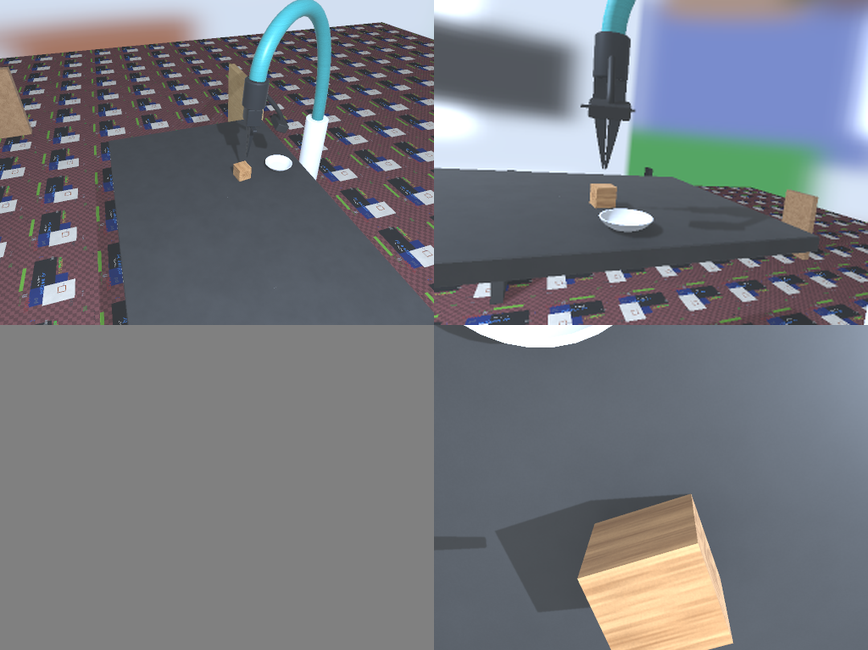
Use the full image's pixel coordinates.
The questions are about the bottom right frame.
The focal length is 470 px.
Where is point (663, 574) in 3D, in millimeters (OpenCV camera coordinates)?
(4, 29, 157)

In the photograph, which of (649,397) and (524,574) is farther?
(524,574)

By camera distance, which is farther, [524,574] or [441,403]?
[524,574]

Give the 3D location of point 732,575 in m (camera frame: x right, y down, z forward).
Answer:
(0.036, 0.039, 0.205)

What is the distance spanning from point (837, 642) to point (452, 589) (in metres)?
0.18

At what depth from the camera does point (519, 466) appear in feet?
0.62

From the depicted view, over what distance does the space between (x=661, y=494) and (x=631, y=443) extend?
0.02 meters

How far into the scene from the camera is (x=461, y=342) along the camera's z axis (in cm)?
17.2

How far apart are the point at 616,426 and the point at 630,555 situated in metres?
0.05

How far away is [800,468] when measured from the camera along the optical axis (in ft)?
0.61

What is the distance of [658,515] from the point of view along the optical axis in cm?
18.3

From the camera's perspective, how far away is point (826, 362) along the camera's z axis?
0.562ft

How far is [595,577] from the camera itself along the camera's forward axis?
158 mm

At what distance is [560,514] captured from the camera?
0.20 meters

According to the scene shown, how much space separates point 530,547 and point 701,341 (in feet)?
0.36

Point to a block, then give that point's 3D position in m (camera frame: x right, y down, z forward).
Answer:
[655,583], at (0.001, 0.032, 0.158)

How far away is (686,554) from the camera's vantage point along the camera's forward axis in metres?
0.15
